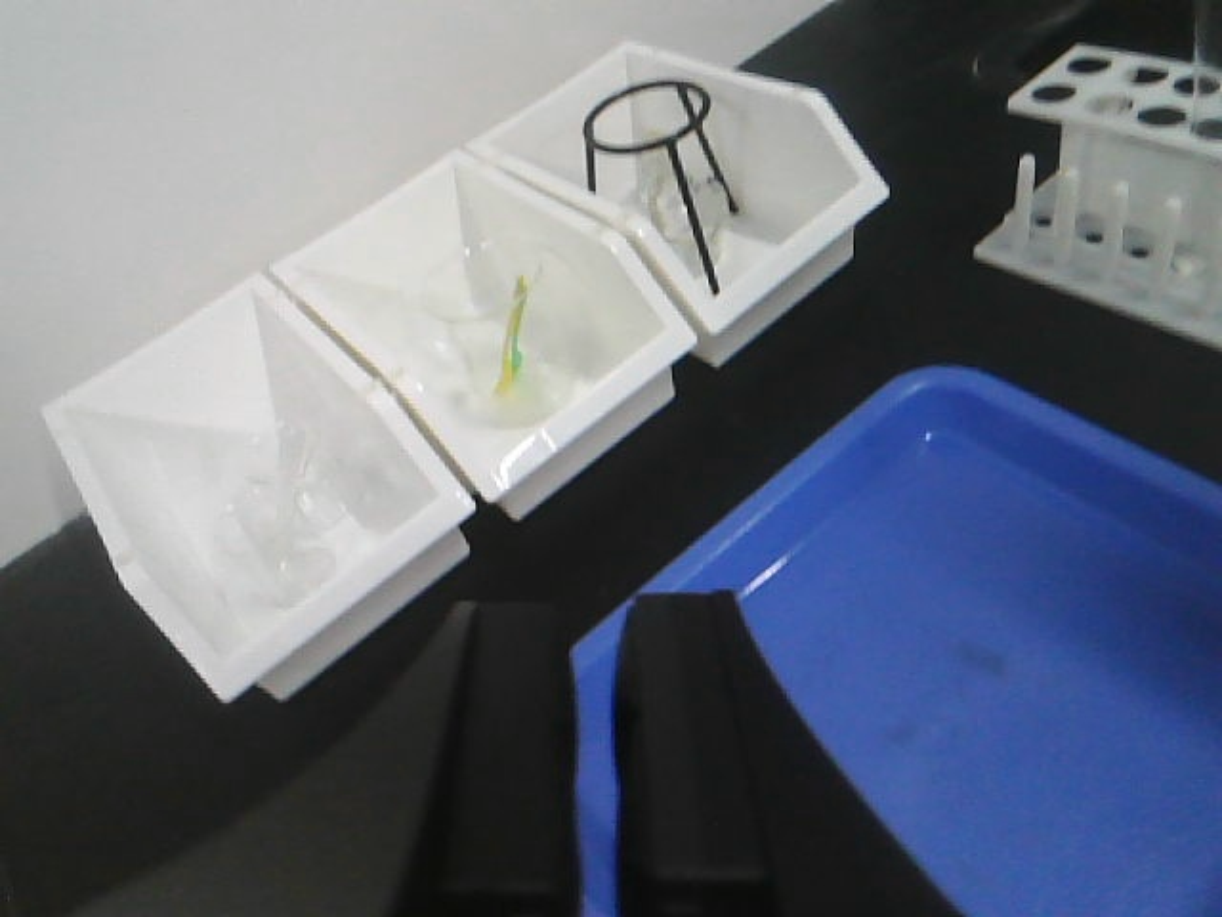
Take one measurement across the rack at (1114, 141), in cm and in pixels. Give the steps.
Actual size ≈ 14.5 cm
Edges: (1098, 304), (1124, 51)
Size in the image = √((1124 - 1098)² + (304 - 51)²) = 254 px
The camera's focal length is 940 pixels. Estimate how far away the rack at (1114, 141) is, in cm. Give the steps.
Depth = focal length · actual size / size in the image = 940 · 14.5 / 254 = 53.7 cm
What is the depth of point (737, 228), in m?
0.69
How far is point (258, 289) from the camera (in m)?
0.61
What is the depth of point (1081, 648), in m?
0.42
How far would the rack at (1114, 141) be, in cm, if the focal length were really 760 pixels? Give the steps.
Depth = focal length · actual size / size in the image = 760 · 14.5 / 254 = 43.4 cm
